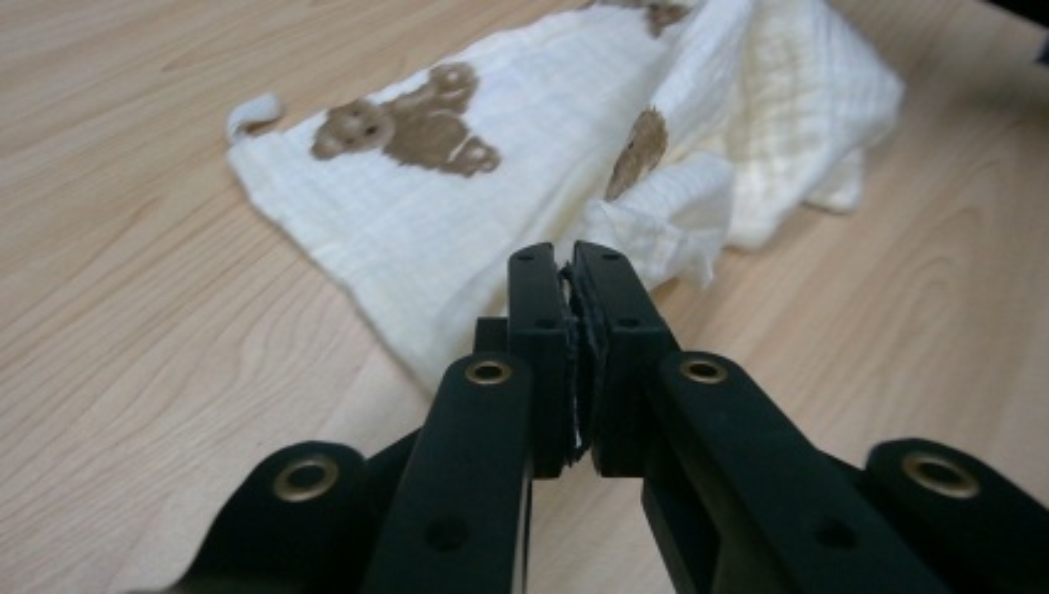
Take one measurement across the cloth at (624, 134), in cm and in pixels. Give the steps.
True size ≈ 22.4 cm
Endpoints: (311, 256), (862, 42)
Size in pixels = √((862 − 311)² + (256 − 42)²) = 591 px
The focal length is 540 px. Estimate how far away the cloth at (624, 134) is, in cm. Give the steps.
Depth = focal length × true size ÷ size in pixels = 540 × 22.4 ÷ 591 = 20.5 cm
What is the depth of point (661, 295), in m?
0.193
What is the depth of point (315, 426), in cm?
15.9
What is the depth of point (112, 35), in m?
0.239
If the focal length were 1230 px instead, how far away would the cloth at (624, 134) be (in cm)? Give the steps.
Depth = focal length × true size ÷ size in pixels = 1230 × 22.4 ÷ 591 = 46.6 cm
